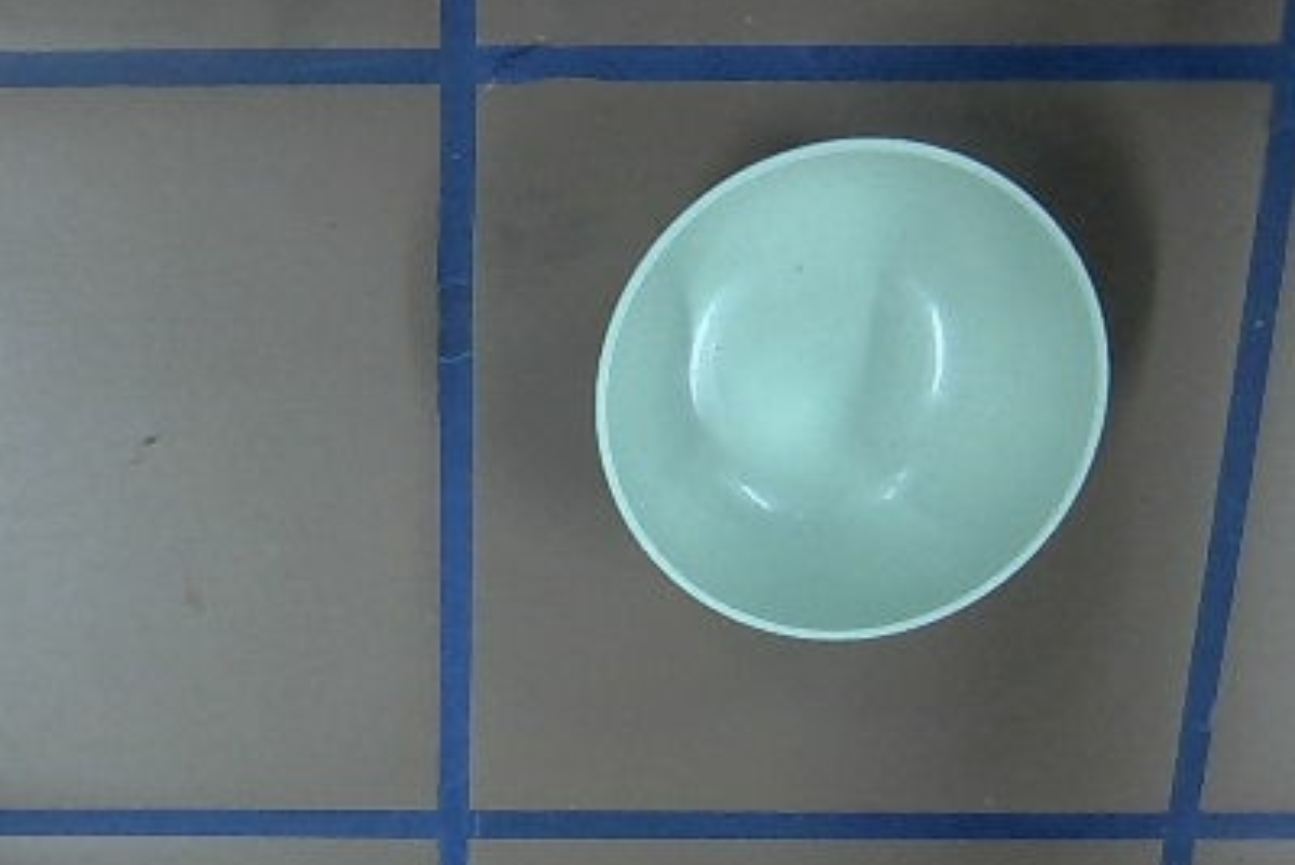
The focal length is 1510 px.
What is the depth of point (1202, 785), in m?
0.49
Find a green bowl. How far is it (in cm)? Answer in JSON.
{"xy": [853, 367], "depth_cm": 44.5}
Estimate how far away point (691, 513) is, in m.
0.43
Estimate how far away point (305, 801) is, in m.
0.49
